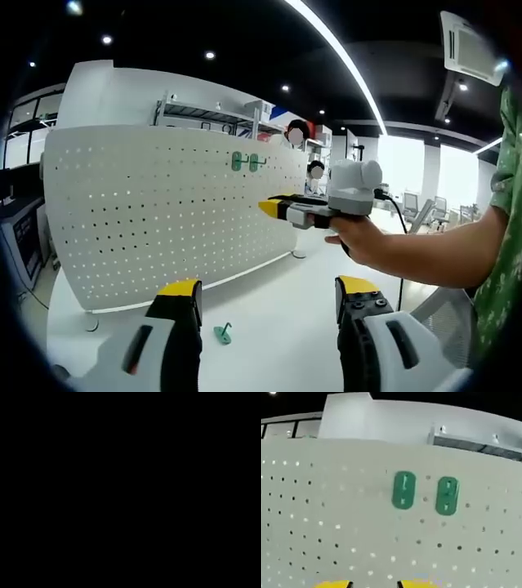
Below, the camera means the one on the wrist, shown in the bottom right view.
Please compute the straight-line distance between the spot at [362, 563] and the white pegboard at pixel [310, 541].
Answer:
0.3ft
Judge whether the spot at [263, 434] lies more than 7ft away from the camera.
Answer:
yes
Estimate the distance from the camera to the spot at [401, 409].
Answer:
8.8ft
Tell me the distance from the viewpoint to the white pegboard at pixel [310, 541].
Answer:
0.8ft
